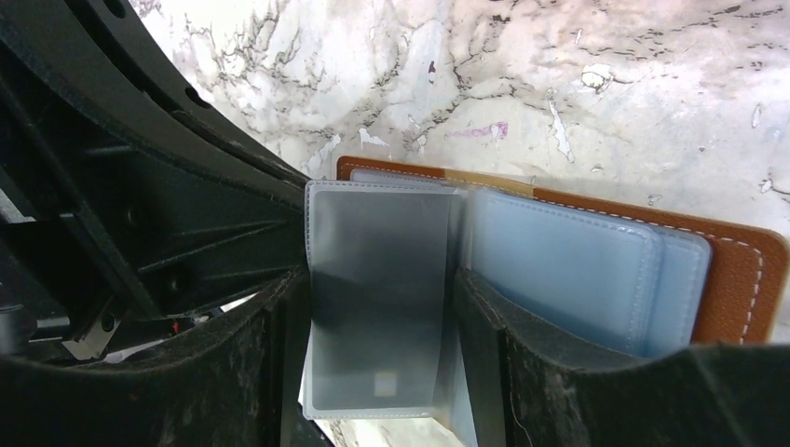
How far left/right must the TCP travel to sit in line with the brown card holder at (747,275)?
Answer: About 3.3 inches to the right.
